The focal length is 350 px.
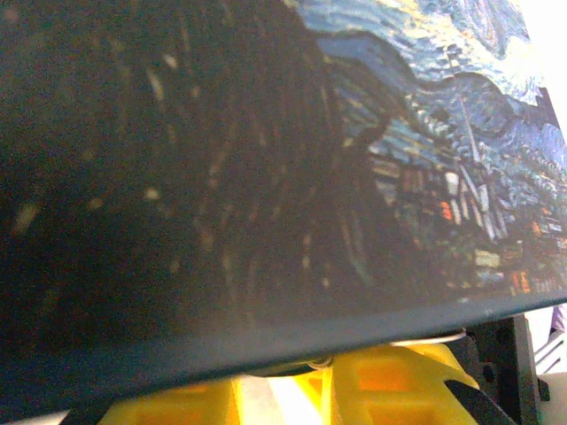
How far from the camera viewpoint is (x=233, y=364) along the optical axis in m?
0.050

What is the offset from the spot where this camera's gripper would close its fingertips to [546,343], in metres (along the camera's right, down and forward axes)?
(0.382, 0.151, 0.399)

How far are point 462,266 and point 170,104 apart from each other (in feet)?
0.218

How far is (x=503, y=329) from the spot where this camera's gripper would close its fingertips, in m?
0.095

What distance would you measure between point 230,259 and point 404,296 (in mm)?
35

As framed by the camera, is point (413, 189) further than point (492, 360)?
No

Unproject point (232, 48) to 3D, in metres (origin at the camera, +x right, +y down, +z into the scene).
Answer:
(-0.007, -0.026, 0.055)

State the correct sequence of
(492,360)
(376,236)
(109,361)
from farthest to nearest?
1. (492,360)
2. (376,236)
3. (109,361)

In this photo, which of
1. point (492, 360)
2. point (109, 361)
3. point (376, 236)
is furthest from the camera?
point (492, 360)

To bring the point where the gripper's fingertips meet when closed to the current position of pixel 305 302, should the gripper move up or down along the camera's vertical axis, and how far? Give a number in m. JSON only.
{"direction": "up", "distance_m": 0.021}

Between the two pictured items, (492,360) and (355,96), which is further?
(492,360)

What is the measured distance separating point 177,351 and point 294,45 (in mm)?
53

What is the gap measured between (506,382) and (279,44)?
0.143m

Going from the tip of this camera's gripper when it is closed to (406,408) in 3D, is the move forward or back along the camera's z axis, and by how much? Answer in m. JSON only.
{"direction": "back", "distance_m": 0.035}

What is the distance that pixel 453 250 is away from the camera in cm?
7.4

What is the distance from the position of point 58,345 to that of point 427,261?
0.063 m

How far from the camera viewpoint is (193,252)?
49mm

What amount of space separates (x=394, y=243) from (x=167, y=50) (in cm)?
5.0

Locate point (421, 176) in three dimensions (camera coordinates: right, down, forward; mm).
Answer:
(30, -8, 73)

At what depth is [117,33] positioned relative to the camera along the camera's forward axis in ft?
0.151

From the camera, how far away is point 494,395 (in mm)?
126

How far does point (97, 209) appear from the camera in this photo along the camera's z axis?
44 mm

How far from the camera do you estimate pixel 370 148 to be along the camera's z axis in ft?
0.218

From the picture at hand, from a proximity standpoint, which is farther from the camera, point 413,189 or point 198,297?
point 413,189

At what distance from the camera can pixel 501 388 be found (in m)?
0.128

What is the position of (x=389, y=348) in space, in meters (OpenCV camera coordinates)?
(0.024, 0.029, 0.074)

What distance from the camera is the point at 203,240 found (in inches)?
1.97
